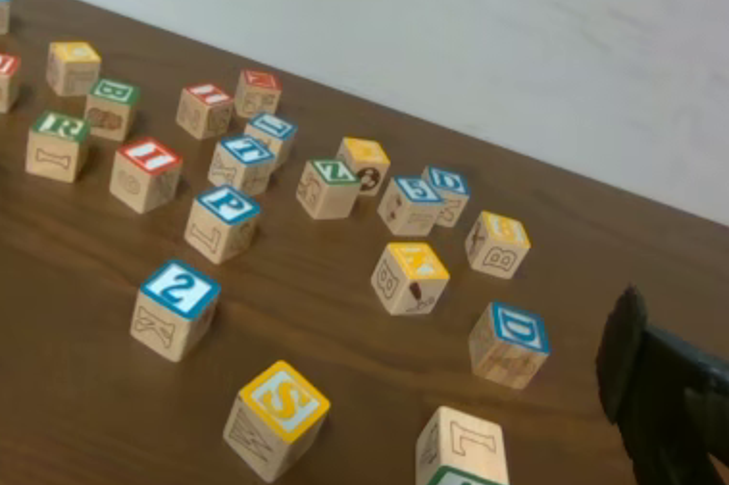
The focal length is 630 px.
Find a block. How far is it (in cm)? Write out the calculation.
Position in the image: (279, 407)
Edge pixels: (239, 455), (311, 383)
Span in the image = √((311 - 239)² + (455 - 383)²) = 102 px
Real span ≈ 4.2 cm
Distance = focal length × real span / span in the image = 630 × 4.2 / 102 = 25.9 cm
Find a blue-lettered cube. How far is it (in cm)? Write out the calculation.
Position in the image: (510, 349)
Edge pixels: (497, 382), (520, 311)
Span in the image = √((520 - 497)² + (382 - 311)²) = 75 px
Real span ≈ 4.1 cm
Distance = focal length × real span / span in the image = 630 × 4.1 / 75 = 34.4 cm
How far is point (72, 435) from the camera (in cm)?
25.1
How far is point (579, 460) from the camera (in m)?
0.312
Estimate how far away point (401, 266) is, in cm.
35.7
